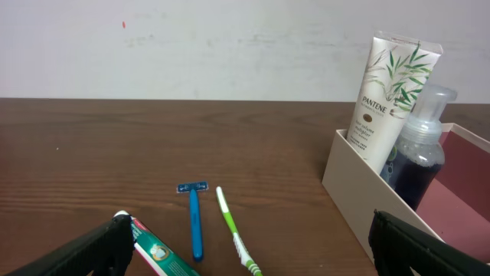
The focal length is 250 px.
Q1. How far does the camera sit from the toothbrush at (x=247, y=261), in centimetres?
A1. about 24.8 cm

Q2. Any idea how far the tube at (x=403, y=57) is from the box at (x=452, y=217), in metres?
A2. about 0.233 m

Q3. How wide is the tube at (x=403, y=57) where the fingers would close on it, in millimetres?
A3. about 56 mm

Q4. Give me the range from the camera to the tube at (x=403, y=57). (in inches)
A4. about 9.2 in

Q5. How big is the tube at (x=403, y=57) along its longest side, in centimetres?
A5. about 12.4 cm

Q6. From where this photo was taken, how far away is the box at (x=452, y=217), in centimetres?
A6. about 32.2 cm

